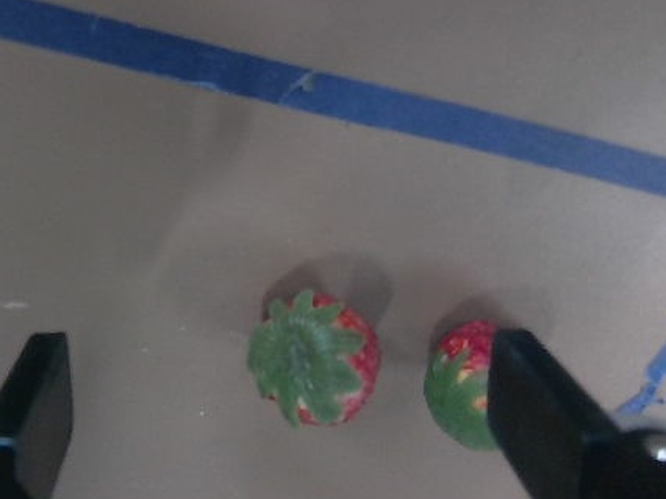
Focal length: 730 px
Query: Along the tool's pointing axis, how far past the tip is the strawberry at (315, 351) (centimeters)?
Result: 0.8 centimetres
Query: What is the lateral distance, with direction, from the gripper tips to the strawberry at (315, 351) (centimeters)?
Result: 0.9 centimetres to the right
